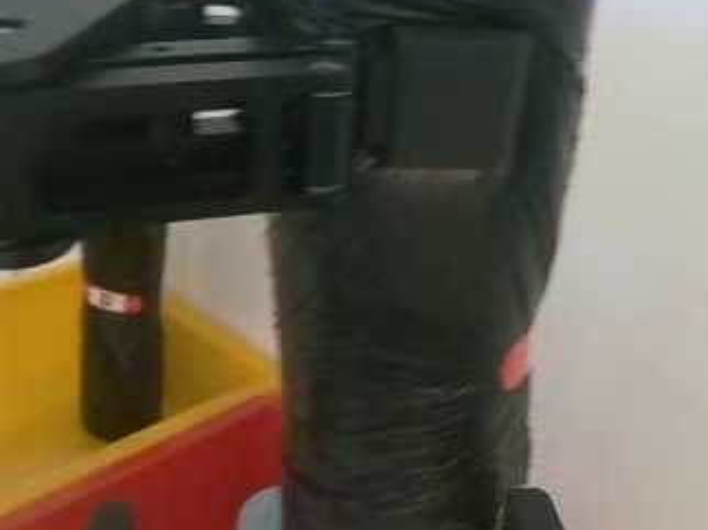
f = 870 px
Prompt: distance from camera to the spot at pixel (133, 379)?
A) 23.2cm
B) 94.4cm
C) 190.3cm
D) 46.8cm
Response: D

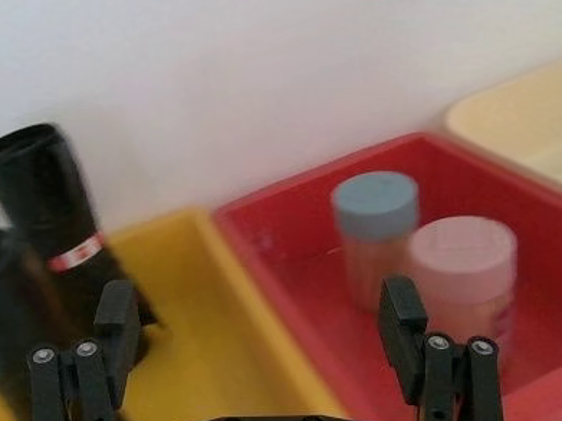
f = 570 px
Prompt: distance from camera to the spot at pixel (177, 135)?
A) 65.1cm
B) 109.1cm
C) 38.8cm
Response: C

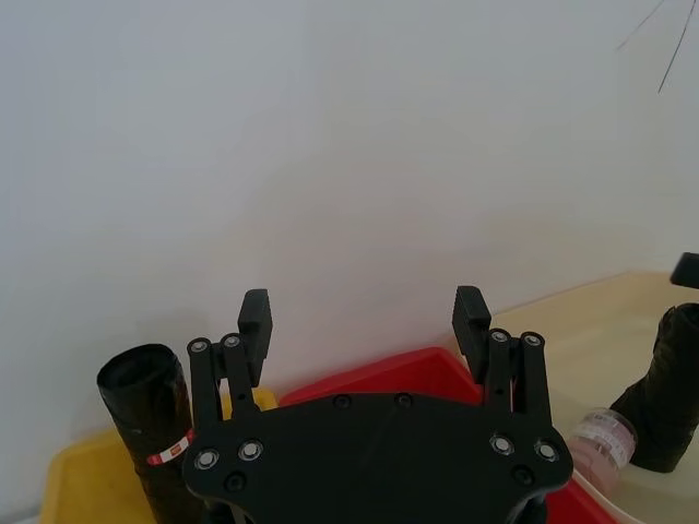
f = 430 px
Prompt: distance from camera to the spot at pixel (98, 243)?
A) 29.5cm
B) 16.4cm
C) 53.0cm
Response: A

